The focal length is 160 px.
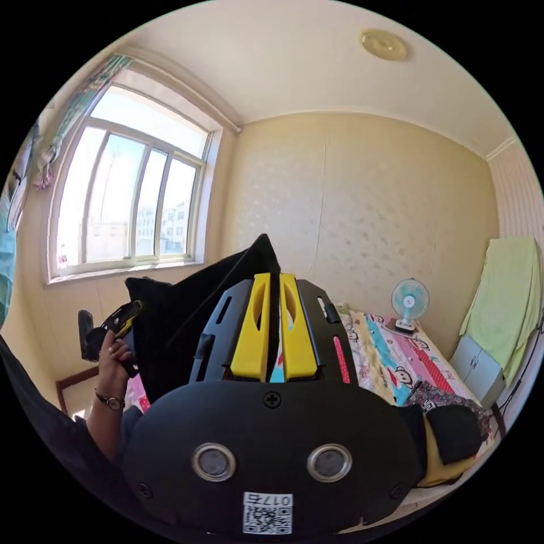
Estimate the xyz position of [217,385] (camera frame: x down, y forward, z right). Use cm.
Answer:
(3.9, 4.8, -2.1)

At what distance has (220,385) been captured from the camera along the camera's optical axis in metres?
0.048

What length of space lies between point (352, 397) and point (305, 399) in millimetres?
17

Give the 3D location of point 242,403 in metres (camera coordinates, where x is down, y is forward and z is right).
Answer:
(0.043, 0.043, -0.011)

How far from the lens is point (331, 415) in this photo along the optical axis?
0.039m

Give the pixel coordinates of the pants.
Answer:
[198,300]

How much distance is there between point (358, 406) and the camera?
0.040 m

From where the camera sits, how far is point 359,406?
4.0 centimetres

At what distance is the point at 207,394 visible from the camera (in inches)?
1.76

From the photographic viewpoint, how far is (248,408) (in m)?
0.042

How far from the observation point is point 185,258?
6.829 feet

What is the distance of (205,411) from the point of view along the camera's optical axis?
0.130ft
